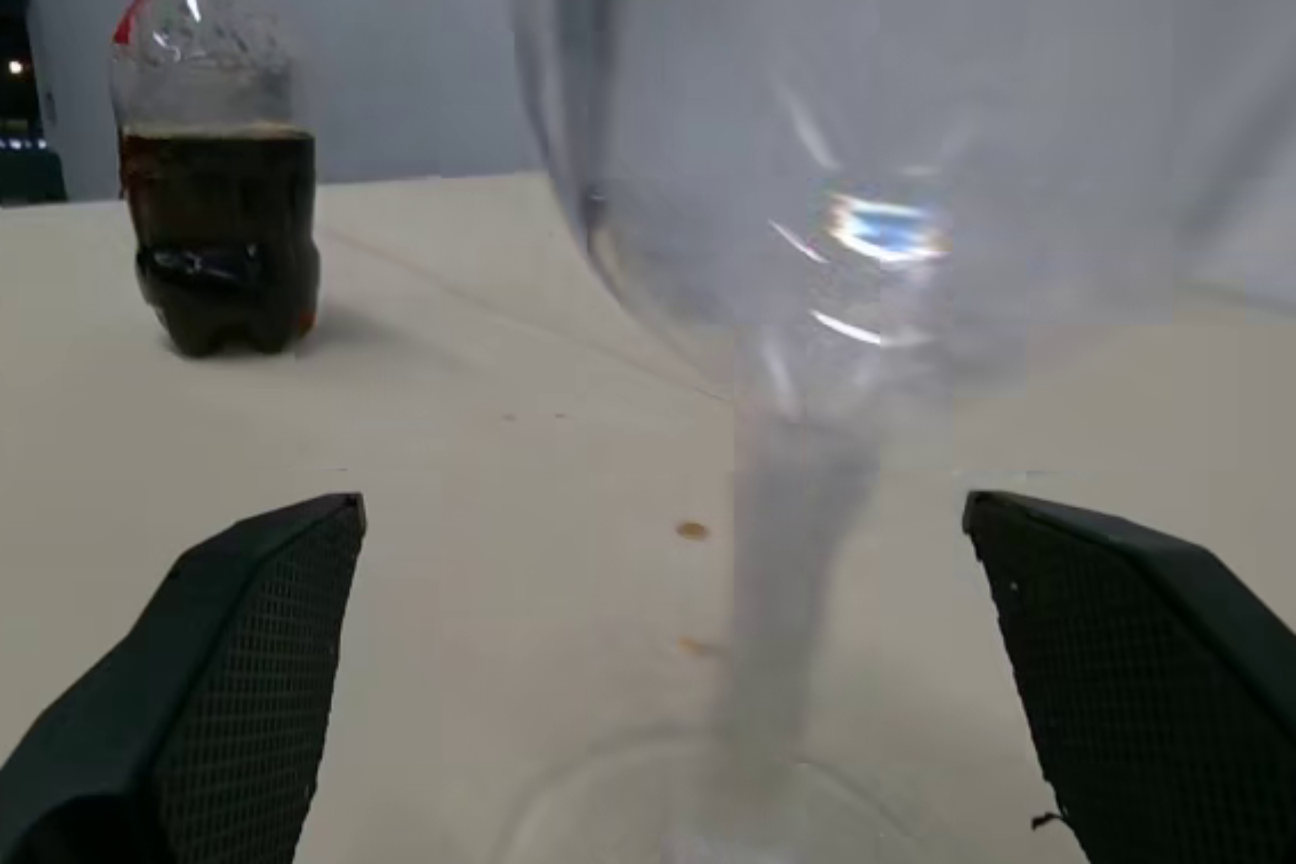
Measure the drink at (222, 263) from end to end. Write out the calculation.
Actual size ≈ 7.6 cm
Opposite edges: (217, 130), (225, 342)
Size in pixels = sqrt((225 - 217)^2 + (342 - 130)^2) = 212 px
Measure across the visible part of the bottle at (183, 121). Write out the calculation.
Actual size ≈ 5.7 cm
Opposite edges: (120, 128), (293, 110)
Size in pixels = sqrt((293 - 120)^2 + (128 - 110)^2) = 174 px
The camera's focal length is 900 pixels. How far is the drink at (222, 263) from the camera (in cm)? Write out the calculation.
Depth = focal length * actual size / size in pixels = 900 * 7.6 / 212 = 32.3 cm
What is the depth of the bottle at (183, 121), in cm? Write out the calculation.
Depth = focal length * actual size / size in pixels = 900 * 5.7 / 174 = 29.5 cm
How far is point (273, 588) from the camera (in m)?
0.075
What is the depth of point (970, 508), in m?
0.101
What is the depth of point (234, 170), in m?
0.306
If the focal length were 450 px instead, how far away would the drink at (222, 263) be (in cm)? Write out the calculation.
Depth = focal length * actual size / size in pixels = 450 * 7.6 / 212 = 16.1 cm
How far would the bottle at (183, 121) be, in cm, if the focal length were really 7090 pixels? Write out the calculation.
Depth = focal length * actual size / size in pixels = 7090 * 5.7 / 174 = 232.3 cm
